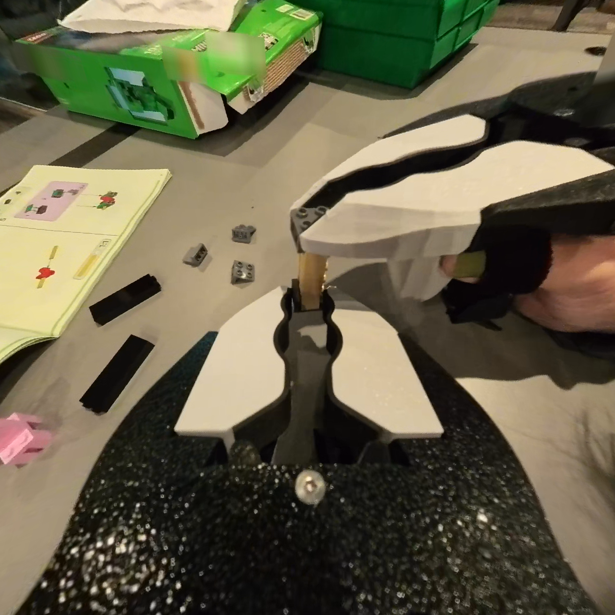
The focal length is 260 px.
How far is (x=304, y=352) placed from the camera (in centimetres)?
17.5

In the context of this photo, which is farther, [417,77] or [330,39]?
[330,39]

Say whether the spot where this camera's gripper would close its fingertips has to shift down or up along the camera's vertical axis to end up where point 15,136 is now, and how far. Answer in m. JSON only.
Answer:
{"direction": "up", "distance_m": 0.231}

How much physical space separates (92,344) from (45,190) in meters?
0.228

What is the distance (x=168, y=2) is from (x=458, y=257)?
436 millimetres

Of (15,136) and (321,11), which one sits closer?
(321,11)

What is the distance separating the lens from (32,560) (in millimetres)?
129

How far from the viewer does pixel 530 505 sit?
5.1 centimetres

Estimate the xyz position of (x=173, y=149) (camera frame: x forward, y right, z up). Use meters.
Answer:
(0.316, -0.165, 0.194)

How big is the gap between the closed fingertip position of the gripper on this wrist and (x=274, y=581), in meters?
0.117

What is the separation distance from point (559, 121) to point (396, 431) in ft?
0.403

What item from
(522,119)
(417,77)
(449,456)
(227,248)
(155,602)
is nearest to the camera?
(155,602)

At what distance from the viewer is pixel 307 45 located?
329 mm

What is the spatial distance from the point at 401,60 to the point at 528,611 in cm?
46.5

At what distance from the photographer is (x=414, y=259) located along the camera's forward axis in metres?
0.098

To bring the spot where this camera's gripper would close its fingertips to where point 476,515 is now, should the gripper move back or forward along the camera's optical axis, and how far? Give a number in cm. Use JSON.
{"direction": "back", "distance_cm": 9.8}

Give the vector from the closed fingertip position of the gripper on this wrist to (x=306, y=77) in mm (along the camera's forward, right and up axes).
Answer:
(248, -2, 341)

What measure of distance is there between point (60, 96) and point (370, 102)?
441 millimetres

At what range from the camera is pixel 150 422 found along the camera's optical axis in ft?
0.212

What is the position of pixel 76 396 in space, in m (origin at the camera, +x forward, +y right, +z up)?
(0.169, -0.152, -0.059)

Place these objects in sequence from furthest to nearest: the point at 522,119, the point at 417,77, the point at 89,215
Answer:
1. the point at 417,77
2. the point at 89,215
3. the point at 522,119

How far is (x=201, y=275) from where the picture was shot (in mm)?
215

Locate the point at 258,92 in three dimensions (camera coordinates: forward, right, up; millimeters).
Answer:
(285, -54, 238)

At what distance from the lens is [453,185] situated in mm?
81

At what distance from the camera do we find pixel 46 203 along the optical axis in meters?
0.274

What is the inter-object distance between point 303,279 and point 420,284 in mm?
51

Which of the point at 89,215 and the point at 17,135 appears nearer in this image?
the point at 89,215
